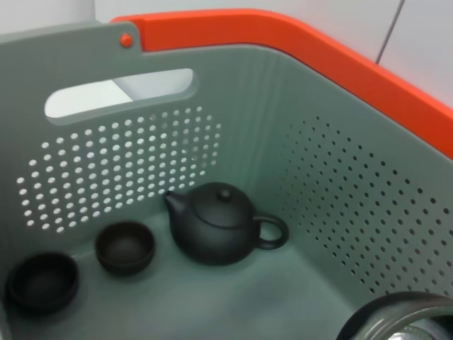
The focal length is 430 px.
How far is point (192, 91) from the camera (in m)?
0.342
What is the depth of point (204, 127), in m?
0.369
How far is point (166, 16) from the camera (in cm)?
29.5
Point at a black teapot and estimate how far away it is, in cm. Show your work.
Pixel: (216, 221)
Endpoints: (172, 233), (266, 214)
Size in the image = sqrt((266 - 172)^2 + (233 - 214)^2) = 96 px
Real size: about 8.7 cm
Depth = focal length * real size / size in the image = 430 * 8.7 / 96 = 39.0 cm
